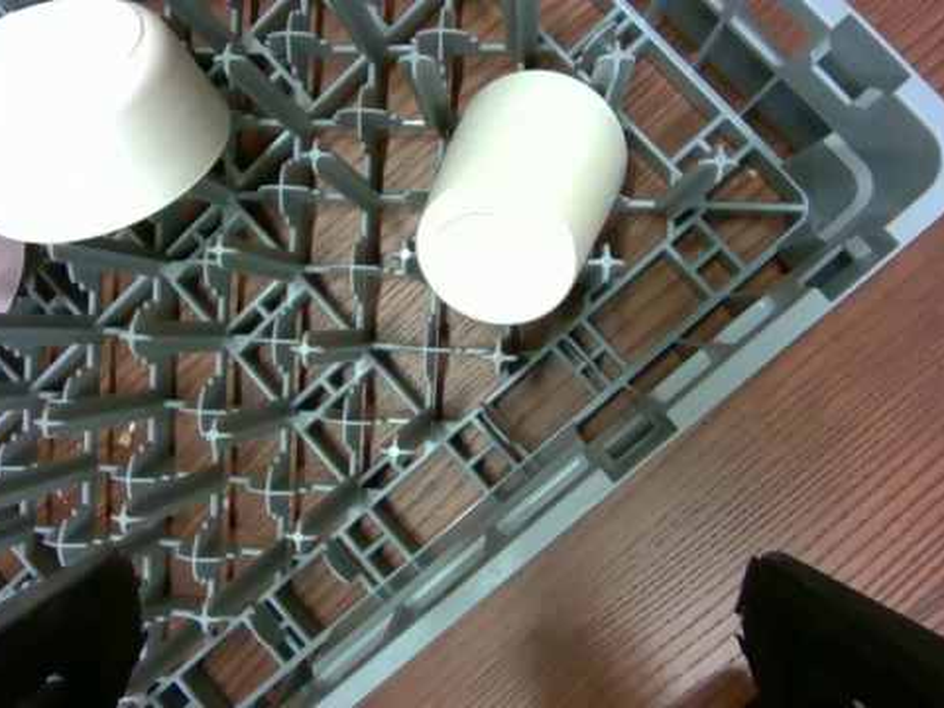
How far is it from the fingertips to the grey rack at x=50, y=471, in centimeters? 29 cm.
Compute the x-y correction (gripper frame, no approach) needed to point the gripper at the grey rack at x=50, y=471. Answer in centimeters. Left: 20 cm and down: 11 cm.
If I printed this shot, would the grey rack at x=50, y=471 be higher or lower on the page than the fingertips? Higher.
